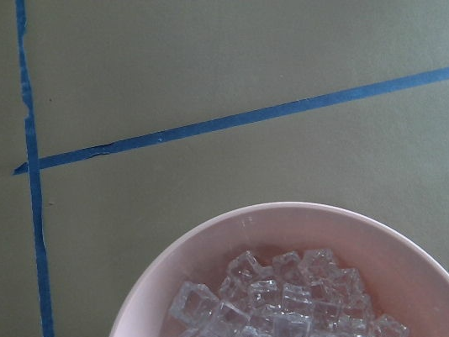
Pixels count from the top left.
Q1. What gripper opening do I need for the ice at (193, 304)?
A1. 1.1 inches

Q2. What's the range from the camera to the ice at (193, 304)?
A2. 10.4 inches

